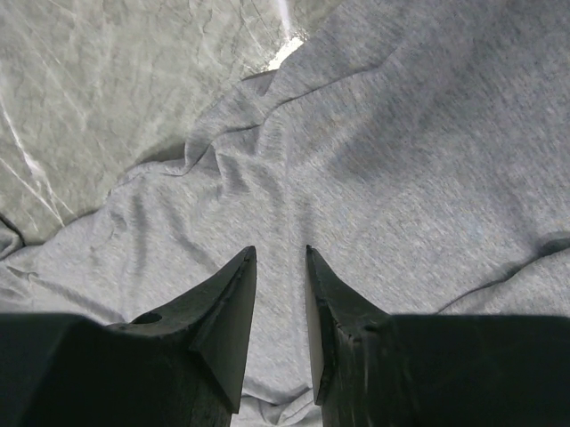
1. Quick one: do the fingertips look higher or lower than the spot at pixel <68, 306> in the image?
higher
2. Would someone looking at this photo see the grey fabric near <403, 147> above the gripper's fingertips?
yes
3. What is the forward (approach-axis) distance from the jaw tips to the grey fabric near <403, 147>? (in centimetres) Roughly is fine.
5 cm
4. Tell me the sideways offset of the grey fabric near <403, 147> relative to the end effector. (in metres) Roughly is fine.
right: 0.06 m
